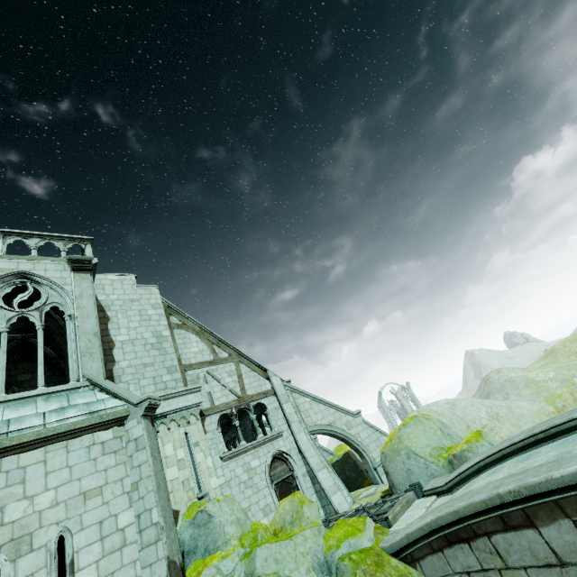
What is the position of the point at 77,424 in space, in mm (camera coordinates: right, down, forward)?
(-5281, 3390, 7207)

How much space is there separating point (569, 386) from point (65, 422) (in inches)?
2109

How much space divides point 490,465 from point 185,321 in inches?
558

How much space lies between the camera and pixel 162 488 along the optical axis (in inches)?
289

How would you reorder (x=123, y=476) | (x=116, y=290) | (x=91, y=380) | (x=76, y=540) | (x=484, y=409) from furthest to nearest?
(x=484, y=409)
(x=116, y=290)
(x=91, y=380)
(x=123, y=476)
(x=76, y=540)

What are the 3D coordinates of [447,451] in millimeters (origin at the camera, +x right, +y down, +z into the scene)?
(5903, 6037, 10703)

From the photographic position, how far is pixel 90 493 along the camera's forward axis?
6.68m

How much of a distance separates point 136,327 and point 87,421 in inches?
270

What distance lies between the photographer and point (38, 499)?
20.4 feet

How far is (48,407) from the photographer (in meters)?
7.44

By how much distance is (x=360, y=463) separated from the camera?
18.8 metres

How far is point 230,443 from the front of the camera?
21031mm

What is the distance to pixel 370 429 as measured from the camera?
17766 millimetres

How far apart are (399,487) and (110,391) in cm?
1076

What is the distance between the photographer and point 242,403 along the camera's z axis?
14570 millimetres

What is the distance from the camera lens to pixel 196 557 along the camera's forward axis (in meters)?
7.81

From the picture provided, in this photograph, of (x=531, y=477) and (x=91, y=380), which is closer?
(x=531, y=477)

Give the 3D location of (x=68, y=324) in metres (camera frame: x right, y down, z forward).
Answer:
(-7.43, 1.20, 9.76)

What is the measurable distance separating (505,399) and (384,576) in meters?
49.1

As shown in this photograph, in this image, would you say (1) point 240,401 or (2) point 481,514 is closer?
(2) point 481,514

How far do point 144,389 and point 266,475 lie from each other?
661 cm

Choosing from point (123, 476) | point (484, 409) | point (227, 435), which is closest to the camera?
point (123, 476)

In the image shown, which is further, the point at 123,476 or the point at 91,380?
the point at 91,380
